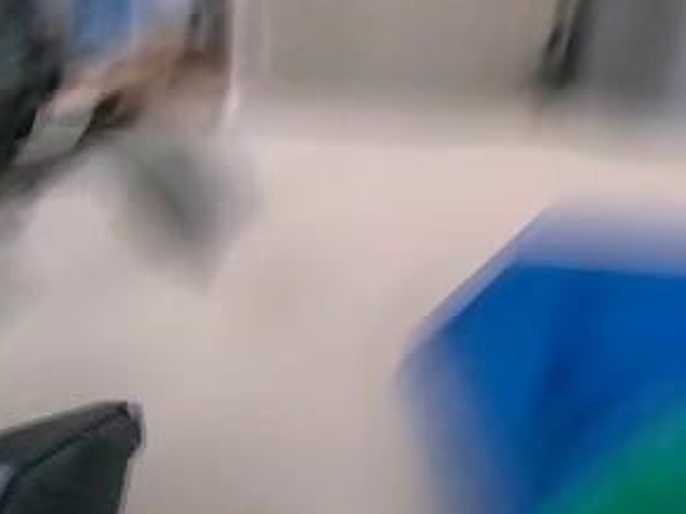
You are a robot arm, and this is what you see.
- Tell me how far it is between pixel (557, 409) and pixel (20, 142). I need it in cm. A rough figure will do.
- That's roughly 20 centimetres.
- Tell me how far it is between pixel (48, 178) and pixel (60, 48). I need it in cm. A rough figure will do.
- That's roughly 4 centimetres.
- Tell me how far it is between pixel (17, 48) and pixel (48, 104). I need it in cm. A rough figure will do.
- That's roughly 2 centimetres.
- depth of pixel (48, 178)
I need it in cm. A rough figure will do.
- Roughly 31 centimetres.
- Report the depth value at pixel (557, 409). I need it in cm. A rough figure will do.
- Somewhere near 33 centimetres.
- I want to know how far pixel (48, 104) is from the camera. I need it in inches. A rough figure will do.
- It's about 12 inches away.
